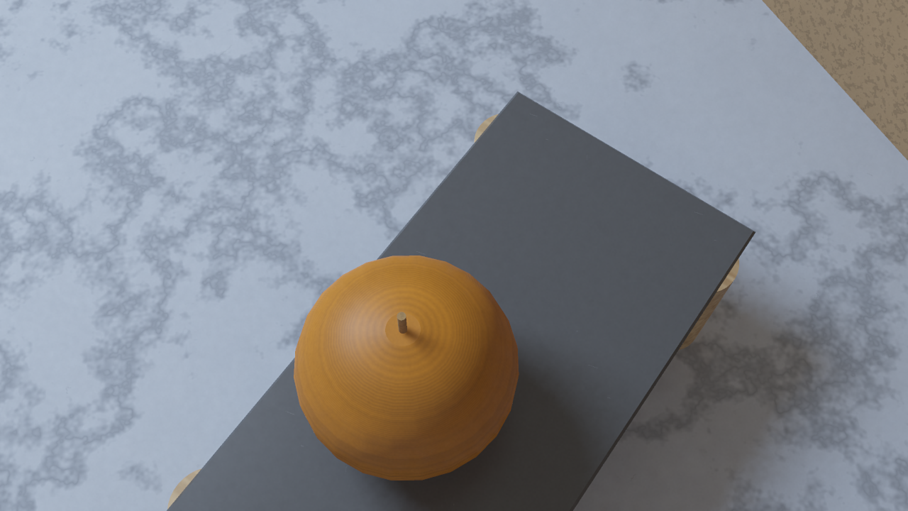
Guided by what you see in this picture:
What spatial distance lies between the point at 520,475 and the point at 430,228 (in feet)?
0.318

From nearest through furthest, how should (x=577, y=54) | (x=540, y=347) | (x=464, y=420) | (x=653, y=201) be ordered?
(x=464, y=420) < (x=540, y=347) < (x=653, y=201) < (x=577, y=54)

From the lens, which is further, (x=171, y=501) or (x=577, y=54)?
(x=577, y=54)

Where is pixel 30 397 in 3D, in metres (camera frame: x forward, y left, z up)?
(0.395, 0.173, -0.058)

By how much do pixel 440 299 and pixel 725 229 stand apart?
0.135 meters

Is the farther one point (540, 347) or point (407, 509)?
point (540, 347)

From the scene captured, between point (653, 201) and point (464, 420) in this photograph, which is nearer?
point (464, 420)

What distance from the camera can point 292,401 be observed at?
13.00 inches

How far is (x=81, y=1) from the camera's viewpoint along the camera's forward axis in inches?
19.02

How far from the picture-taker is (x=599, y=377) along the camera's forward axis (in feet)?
1.099

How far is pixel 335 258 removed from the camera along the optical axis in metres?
0.423

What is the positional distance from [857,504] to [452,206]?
0.648ft

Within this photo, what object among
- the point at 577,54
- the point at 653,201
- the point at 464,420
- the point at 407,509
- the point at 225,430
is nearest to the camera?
the point at 464,420

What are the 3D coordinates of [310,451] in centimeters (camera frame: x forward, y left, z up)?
(32.3, 4.8, -6.6)

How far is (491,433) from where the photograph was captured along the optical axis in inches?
11.35

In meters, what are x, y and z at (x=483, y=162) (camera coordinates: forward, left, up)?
(0.372, -0.011, 0.036)

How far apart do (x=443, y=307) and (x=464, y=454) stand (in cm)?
4.4

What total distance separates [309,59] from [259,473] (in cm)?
22.4

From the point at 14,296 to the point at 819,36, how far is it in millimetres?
386

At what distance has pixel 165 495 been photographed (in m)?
0.378

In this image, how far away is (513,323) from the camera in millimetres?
343

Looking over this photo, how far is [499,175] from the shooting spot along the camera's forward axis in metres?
0.369

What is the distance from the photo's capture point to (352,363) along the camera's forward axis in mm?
272
